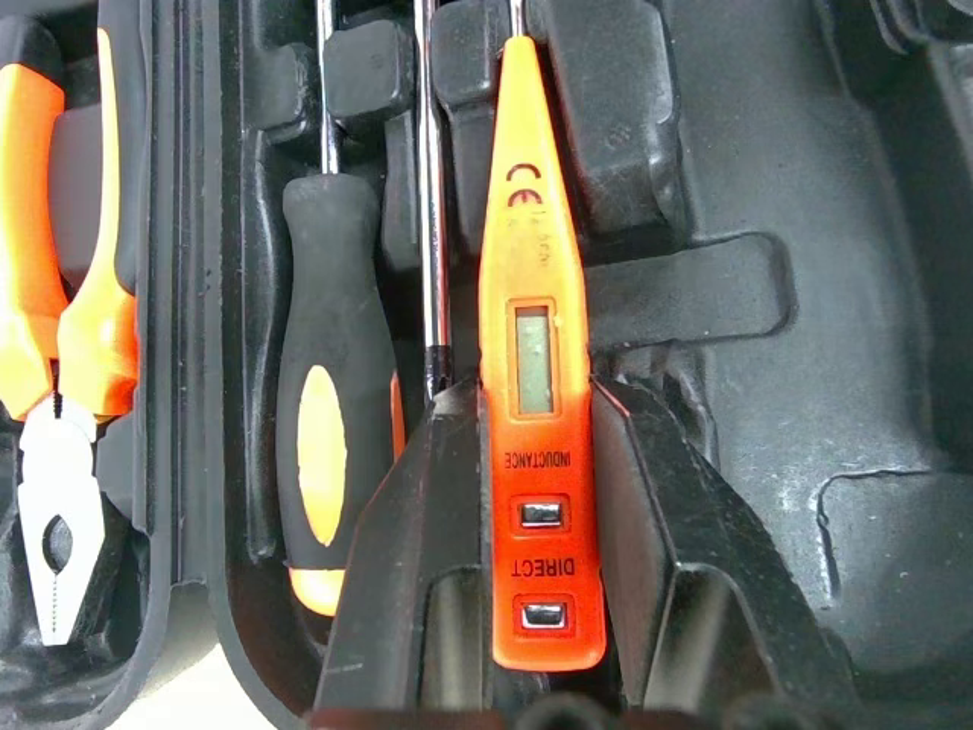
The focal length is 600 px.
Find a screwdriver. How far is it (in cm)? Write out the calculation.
Location: (339, 356)
Opposite edges: (329, 615), (342, 174)
Size in the image = √((342 − 329)² + (615 − 174)²) = 441 px
True size ≈ 8.1 cm
Depth = focal length × true size / size in the image = 600 × 8.1 / 441 = 11.0 cm
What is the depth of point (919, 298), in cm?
9.9
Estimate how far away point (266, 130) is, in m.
0.12
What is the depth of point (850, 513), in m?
0.10
